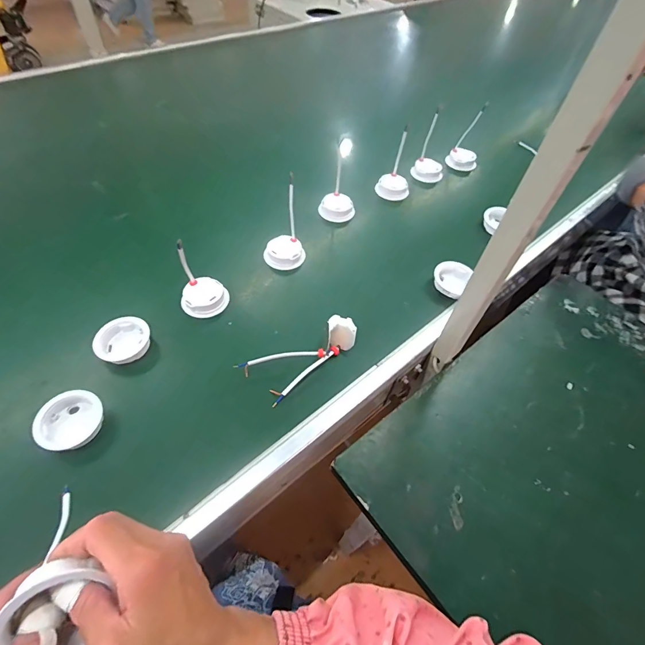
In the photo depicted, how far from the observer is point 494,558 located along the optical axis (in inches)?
16.41

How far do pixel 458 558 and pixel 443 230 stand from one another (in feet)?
1.93

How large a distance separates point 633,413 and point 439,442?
0.952 ft

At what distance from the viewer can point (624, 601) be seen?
39.9 centimetres

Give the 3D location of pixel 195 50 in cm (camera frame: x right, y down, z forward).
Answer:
(-47.1, -101.3, 137.1)

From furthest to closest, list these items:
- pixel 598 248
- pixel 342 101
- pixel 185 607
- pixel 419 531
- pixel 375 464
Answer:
1. pixel 342 101
2. pixel 598 248
3. pixel 375 464
4. pixel 419 531
5. pixel 185 607

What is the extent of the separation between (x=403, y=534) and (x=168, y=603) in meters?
0.28

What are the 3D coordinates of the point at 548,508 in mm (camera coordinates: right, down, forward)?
(275, 226, 448)

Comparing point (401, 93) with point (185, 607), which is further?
point (401, 93)

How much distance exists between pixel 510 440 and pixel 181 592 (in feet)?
1.43

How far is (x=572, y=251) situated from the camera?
3.404 feet

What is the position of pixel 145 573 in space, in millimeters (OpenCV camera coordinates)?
(-112, 158, 232)

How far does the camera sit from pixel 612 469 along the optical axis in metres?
0.48

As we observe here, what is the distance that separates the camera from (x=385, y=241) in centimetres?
72.6

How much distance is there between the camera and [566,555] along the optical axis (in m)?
0.42

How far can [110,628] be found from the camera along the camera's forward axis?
0.741ft

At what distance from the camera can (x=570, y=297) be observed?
2.162 ft

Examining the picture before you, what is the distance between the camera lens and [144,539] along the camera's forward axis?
9.89 inches

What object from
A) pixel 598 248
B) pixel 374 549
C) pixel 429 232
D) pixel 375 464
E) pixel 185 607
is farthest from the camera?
pixel 374 549

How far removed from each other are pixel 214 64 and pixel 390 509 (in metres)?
1.71

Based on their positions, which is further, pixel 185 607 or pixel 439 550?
pixel 439 550

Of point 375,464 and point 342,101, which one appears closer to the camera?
point 375,464

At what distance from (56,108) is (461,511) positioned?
150.5 centimetres
